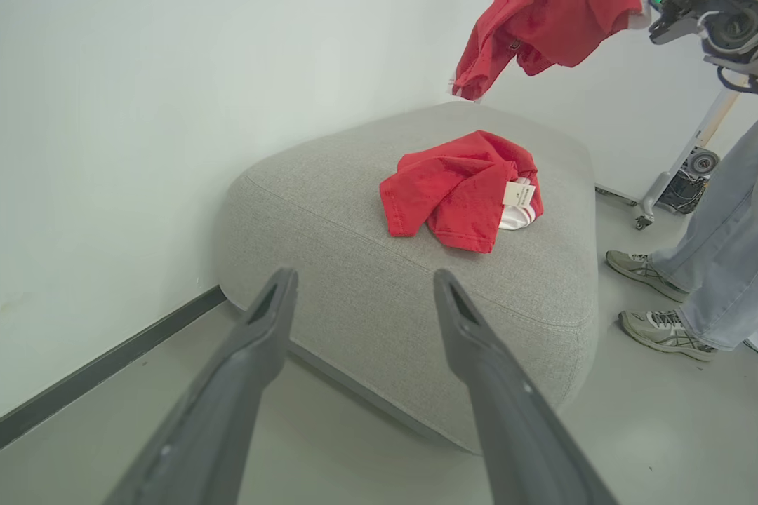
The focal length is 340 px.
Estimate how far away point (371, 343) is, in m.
0.458
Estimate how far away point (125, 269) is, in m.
0.498
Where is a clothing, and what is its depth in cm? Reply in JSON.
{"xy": [735, 261], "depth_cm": 77.1}
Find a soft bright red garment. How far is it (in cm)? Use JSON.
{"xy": [442, 191], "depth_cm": 40.0}
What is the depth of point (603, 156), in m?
1.511
